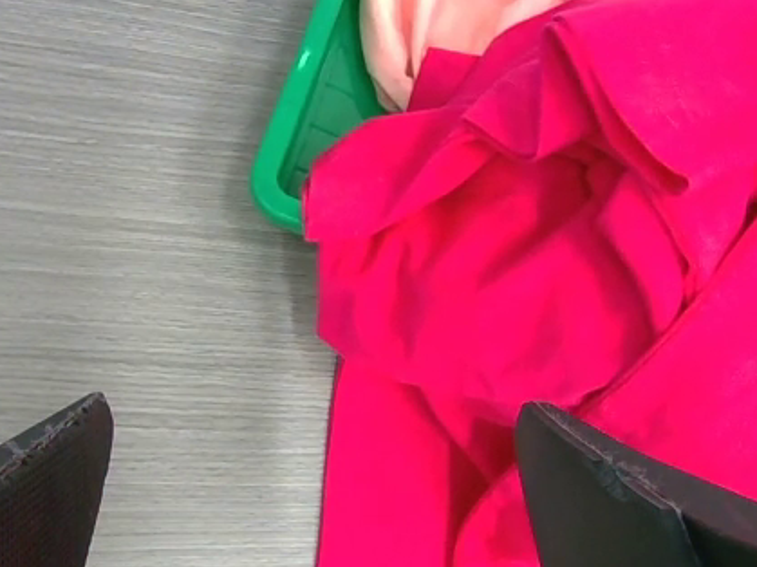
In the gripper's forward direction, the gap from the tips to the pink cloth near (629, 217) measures 9.5 centimeters.
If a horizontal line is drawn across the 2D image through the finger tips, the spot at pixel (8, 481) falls below it.
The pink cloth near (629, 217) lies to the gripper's right.
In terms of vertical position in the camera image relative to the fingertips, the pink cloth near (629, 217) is further up.
